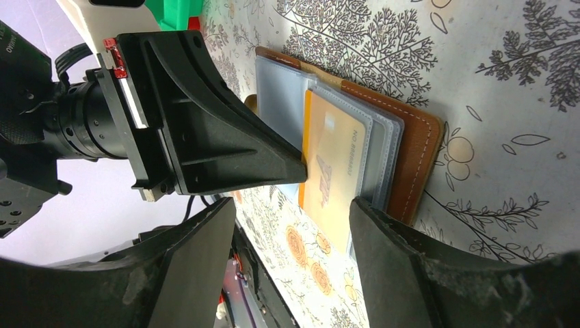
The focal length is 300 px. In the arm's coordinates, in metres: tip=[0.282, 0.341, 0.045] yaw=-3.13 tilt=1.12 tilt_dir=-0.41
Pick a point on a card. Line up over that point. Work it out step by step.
Card: pixel (336, 171)
Where the gripper would land: (341, 187)
Gap right in the picture: about -0.005 m
Gap up in the picture: about 0.009 m
Picture right, in the arm's axes = (cos(yaw), sin(yaw)) = (cos(-3.13), sin(-3.13)) = (-1.000, -0.012)
Picture up, in the arm's axes = (-sin(yaw), cos(yaw)) = (0.012, -1.000)
Move = gap right * picture right + gap up * picture up = -0.005 * (-1.000, -0.012) + 0.009 * (0.012, -1.000) = (0.005, -0.009) m
Target = tip + move = (0.282, 0.341) + (0.005, -0.009) = (0.287, 0.332) m
Length of the move = sqrt(0.005^2 + (-0.009)^2) = 0.010 m
Lined up to begin with (within 0.02 m)? 0.010 < 0.02, so yes
